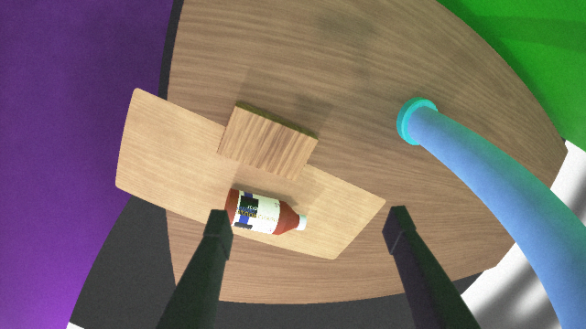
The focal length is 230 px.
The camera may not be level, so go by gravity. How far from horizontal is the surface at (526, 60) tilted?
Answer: Roughly 90°.
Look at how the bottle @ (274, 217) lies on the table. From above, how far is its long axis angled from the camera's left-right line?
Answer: Roughly 22°.
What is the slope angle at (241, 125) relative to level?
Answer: Roughly 0°.
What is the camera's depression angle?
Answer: Roughly 60°.
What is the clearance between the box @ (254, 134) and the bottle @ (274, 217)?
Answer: Roughly 2 inches.
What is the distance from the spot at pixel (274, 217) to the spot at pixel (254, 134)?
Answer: Roughly 6 inches.
